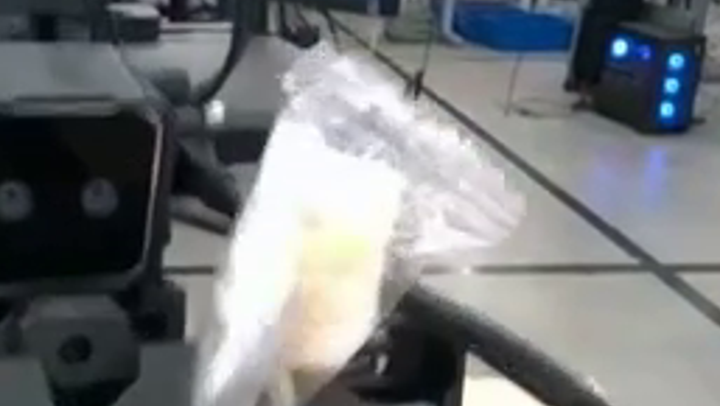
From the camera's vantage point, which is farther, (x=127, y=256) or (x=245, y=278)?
(x=127, y=256)

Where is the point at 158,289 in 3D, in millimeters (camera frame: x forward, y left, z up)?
(203, 46, -20)

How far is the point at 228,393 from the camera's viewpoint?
9.7cm

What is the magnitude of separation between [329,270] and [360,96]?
2.3cm

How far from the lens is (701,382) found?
264.6 cm

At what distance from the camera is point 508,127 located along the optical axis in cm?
481.2

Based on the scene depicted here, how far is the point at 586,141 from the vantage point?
4694mm

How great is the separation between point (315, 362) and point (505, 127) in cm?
477.1

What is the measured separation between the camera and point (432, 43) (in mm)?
6176

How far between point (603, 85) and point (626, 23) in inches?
12.65

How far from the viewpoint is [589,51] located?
5.103m

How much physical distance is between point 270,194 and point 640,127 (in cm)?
502.1

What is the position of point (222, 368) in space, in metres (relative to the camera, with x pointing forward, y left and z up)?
(0.098, 0.015, -0.018)

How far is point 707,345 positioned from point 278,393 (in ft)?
9.694

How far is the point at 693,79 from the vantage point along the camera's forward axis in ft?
15.832

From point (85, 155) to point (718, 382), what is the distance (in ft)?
8.874

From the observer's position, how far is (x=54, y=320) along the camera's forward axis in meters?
0.180

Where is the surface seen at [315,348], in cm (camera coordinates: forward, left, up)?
(10.2, 0.5, -1.6)

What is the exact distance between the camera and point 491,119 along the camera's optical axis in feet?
16.126
